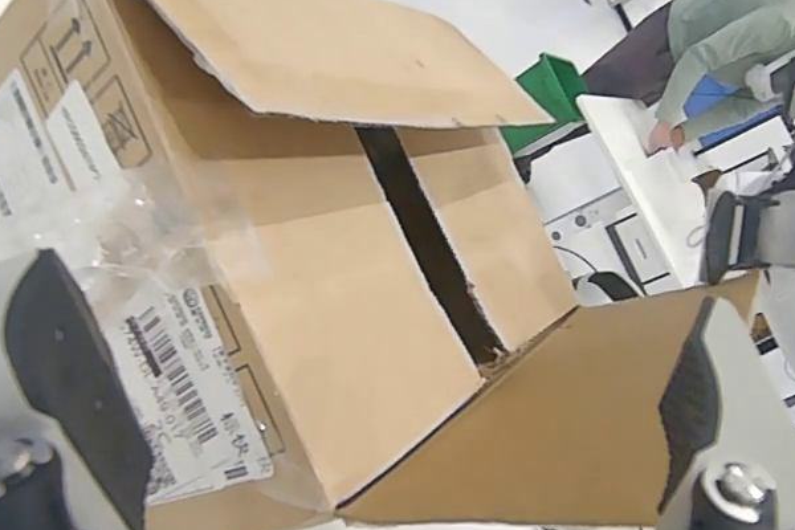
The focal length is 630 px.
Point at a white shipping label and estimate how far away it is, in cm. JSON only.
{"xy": [170, 355], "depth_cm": 22.8}
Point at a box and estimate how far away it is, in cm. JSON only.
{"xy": [382, 345], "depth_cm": 25.5}
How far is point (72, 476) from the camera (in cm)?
7.8
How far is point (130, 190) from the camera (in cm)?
21.9
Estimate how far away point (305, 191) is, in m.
0.26
